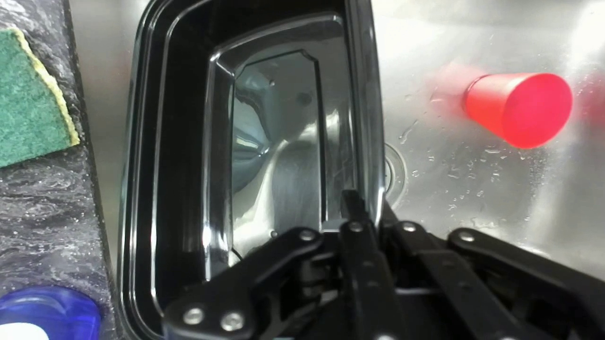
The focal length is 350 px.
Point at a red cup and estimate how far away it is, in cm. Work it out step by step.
Location: (517, 103)
Edge pixels: (518, 73), (518, 147)
Size in pixels = 147 - 73 = 74 px
Actual size ≈ 7.3 cm
Distance = focal length × actual size / size in pixels = 350 × 7.3 / 74 = 34.5 cm
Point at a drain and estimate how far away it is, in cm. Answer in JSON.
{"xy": [393, 161], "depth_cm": 42.9}
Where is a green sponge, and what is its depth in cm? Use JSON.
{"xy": [38, 132], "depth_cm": 23.9}
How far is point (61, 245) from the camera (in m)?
0.29
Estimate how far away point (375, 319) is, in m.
0.07
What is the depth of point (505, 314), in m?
0.08
